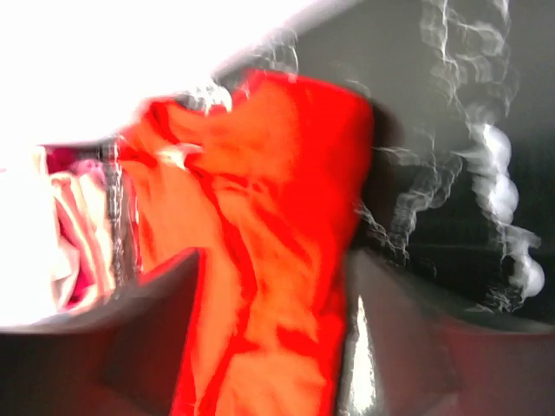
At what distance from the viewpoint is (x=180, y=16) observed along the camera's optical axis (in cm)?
16.4

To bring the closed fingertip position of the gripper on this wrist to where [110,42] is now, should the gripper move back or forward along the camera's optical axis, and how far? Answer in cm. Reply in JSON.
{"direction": "forward", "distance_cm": 4.4}

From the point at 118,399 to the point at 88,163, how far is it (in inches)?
17.77

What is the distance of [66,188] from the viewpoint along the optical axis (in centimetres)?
44.0

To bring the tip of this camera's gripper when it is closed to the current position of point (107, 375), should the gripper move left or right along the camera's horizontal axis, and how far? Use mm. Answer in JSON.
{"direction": "left", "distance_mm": 35}

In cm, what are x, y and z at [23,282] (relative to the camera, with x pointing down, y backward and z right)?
(9.3, -43.7, -33.5)

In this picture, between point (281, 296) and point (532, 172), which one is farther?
point (281, 296)

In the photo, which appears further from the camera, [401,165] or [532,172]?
[401,165]

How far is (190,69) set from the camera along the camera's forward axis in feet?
0.75

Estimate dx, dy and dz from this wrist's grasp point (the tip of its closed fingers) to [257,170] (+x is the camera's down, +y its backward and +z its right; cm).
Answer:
(-3.8, -0.2, -0.9)

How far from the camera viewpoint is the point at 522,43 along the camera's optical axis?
99 millimetres

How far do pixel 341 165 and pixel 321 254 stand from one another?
0.116ft

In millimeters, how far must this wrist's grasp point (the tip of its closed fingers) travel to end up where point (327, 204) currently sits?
34

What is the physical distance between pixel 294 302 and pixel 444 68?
105mm

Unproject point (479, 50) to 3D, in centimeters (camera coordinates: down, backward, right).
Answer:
(-5.2, -10.8, 6.4)

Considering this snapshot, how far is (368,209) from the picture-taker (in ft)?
0.47

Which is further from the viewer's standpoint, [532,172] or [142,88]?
[142,88]

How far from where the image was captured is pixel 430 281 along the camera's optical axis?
12.6 cm

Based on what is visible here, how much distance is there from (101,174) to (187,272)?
0.38m

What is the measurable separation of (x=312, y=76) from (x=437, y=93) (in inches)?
2.45

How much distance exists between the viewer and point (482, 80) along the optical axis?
0.354 feet

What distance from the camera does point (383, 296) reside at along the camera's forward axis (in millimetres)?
111

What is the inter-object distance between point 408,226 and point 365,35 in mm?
80

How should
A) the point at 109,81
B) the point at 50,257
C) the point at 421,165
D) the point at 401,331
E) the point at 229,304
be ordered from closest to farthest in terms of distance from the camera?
the point at 401,331 → the point at 421,165 → the point at 229,304 → the point at 109,81 → the point at 50,257

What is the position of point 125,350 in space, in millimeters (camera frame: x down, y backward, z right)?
(32, -79, -36)

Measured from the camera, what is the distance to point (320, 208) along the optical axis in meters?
0.13

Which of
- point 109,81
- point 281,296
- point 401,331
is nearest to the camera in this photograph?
point 401,331
